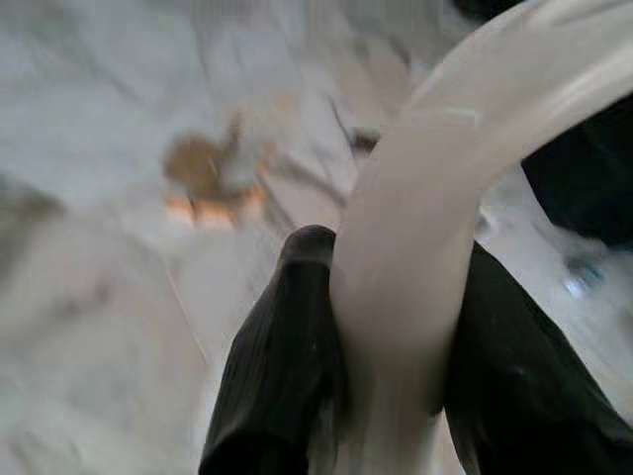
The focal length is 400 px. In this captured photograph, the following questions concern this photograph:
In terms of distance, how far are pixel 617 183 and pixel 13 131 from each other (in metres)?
1.45

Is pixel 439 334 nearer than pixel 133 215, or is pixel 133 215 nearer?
pixel 439 334

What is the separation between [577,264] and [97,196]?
1.23m

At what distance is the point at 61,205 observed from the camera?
856 millimetres

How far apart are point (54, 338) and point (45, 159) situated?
0.41m

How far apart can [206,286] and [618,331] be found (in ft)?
3.27

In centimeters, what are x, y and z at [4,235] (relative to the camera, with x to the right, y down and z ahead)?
(-64.0, 0.7, 81.4)

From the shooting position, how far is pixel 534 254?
41.93 inches

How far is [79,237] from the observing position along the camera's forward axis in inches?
32.76

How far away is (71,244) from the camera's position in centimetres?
82.4

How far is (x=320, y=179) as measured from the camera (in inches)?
41.25

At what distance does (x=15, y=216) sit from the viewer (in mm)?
831

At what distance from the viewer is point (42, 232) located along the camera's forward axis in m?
0.83

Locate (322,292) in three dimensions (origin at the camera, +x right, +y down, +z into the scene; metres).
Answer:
(0.001, 0.009, 0.061)

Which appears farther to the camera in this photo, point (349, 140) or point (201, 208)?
point (349, 140)

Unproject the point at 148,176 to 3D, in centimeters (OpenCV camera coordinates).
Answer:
(-39.0, -12.8, 92.7)

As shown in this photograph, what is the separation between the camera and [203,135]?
104.1cm

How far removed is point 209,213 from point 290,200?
199 millimetres

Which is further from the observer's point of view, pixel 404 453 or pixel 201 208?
pixel 201 208

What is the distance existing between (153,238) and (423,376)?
868 millimetres

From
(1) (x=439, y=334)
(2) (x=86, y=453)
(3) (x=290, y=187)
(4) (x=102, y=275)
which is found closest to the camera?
(1) (x=439, y=334)

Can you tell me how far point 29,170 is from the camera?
0.88 m

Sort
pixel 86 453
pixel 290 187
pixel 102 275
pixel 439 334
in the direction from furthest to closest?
pixel 290 187, pixel 102 275, pixel 86 453, pixel 439 334
